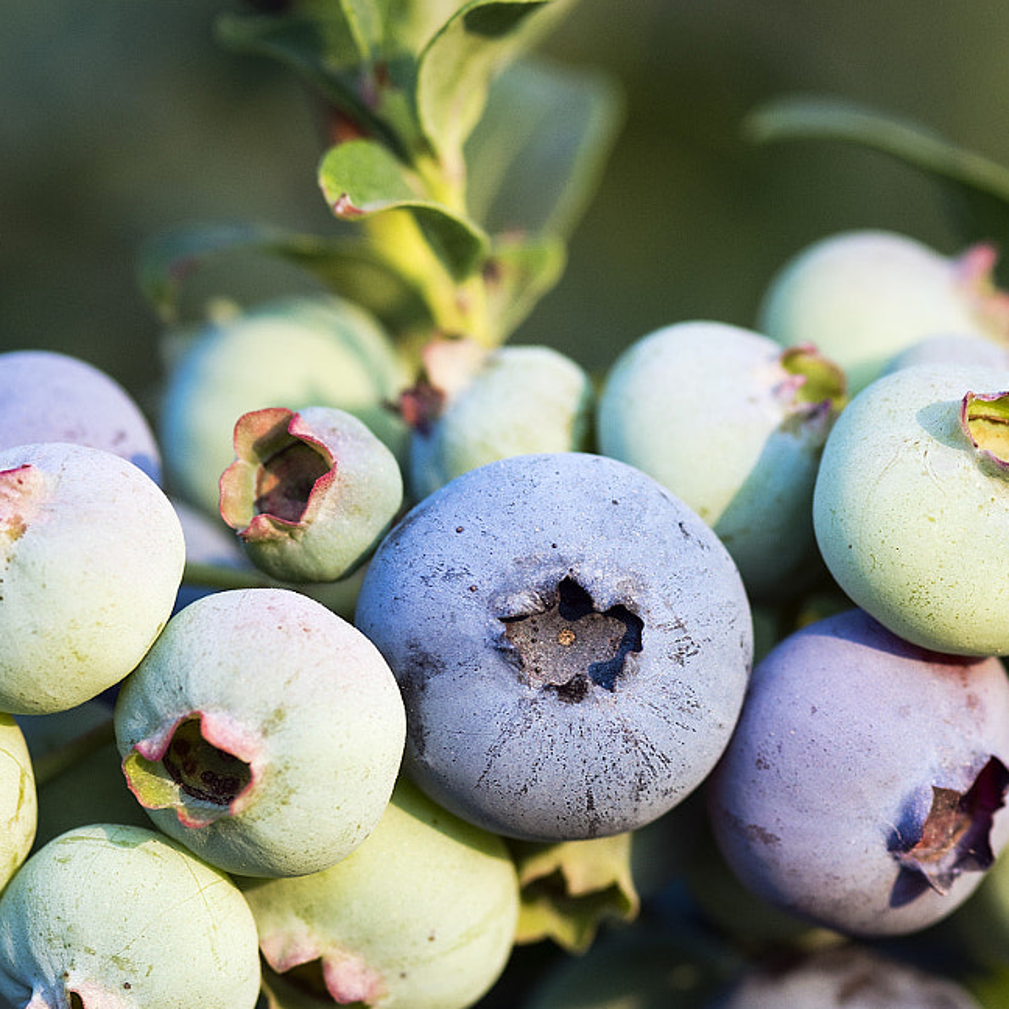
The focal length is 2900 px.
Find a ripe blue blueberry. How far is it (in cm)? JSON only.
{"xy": [559, 643], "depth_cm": 11.4}
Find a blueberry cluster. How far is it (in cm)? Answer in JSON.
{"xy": [628, 769], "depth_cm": 11.4}
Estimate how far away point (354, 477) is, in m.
0.118
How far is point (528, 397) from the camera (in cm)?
12.3
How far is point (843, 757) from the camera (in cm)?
11.7
